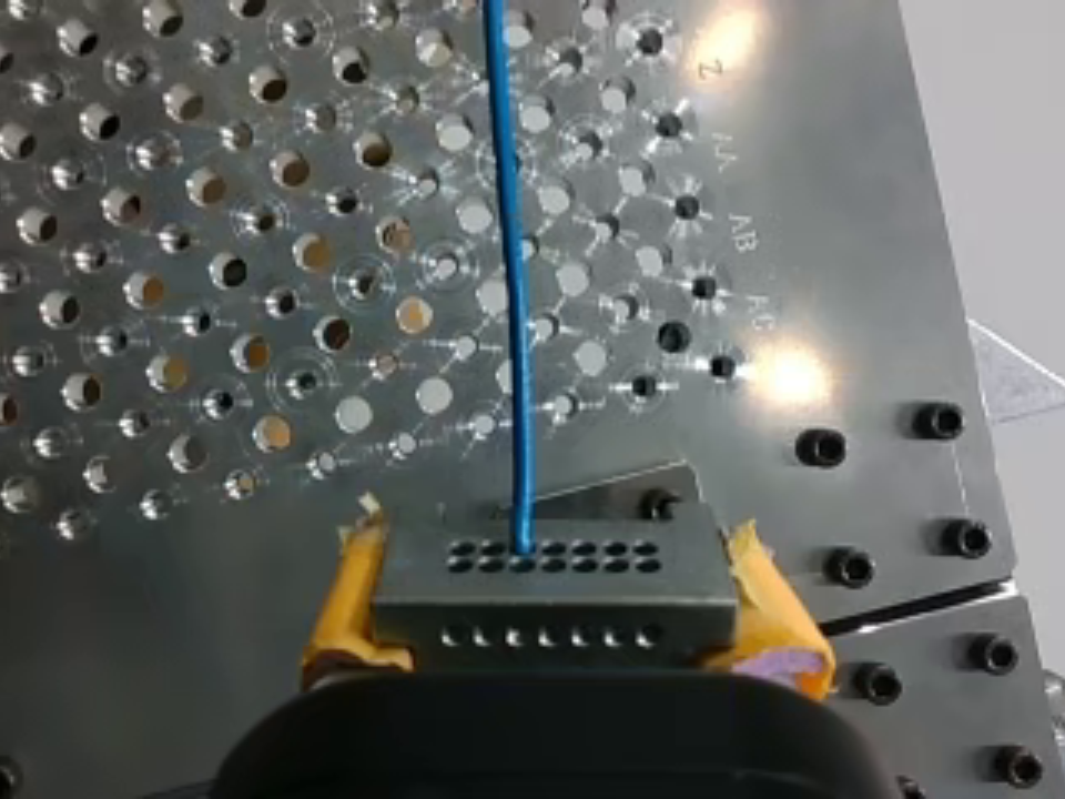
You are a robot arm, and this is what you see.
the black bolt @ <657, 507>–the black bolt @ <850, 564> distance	53mm.
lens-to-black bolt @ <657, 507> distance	238mm.
